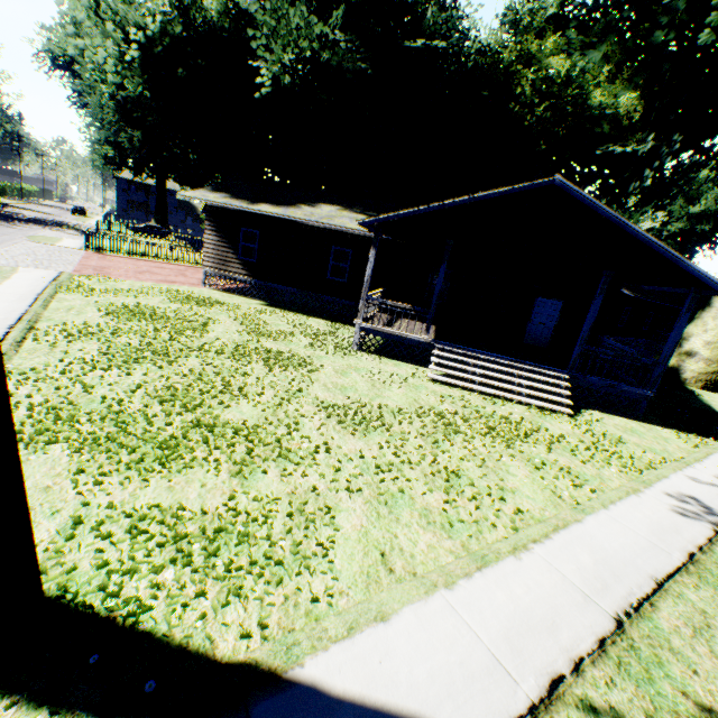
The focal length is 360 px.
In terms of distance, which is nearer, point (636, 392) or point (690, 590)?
point (690, 590)

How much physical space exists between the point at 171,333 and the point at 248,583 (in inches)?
366

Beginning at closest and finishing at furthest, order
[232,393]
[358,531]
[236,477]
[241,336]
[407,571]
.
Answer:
1. [407,571]
2. [358,531]
3. [236,477]
4. [232,393]
5. [241,336]

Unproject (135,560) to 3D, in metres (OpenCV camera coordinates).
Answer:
(-2.35, 2.12, 3.77)

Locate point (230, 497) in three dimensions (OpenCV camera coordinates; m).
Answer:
(-1.74, 1.88, 4.87)

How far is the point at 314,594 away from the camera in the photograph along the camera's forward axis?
12.6ft

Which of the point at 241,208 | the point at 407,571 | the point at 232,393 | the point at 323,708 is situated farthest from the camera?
the point at 241,208

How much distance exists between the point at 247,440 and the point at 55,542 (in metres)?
2.87

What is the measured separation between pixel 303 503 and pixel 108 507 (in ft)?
7.79

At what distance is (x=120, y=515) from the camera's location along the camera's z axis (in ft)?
14.1

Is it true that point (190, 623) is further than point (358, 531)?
No

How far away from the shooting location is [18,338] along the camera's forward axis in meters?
8.39

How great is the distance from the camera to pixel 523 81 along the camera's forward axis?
21953 mm

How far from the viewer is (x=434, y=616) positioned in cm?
375

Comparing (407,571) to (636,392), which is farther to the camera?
(636,392)

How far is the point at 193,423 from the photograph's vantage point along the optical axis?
21.5 feet

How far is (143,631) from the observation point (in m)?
3.13

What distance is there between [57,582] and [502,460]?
281 inches

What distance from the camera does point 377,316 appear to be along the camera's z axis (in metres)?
15.8

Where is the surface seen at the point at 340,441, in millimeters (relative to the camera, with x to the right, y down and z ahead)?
(-359, 1598, 6957)

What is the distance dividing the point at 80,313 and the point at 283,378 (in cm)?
729

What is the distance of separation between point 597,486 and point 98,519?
8.45m

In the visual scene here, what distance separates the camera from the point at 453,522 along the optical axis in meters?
5.36
